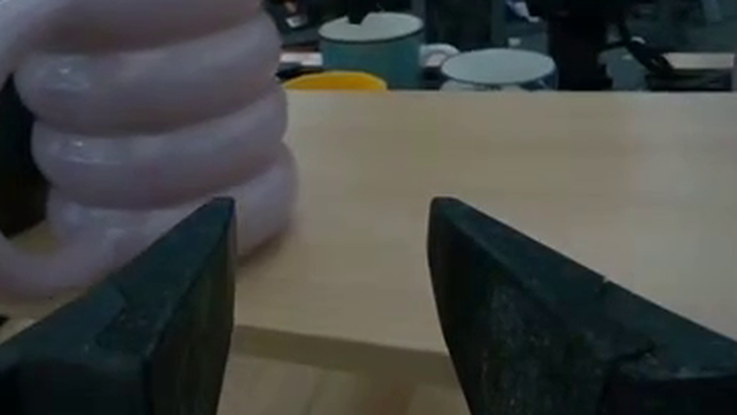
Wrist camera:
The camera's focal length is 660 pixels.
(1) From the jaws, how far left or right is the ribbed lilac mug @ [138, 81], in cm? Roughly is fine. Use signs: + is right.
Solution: -5
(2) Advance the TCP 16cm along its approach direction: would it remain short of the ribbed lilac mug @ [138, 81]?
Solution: nope
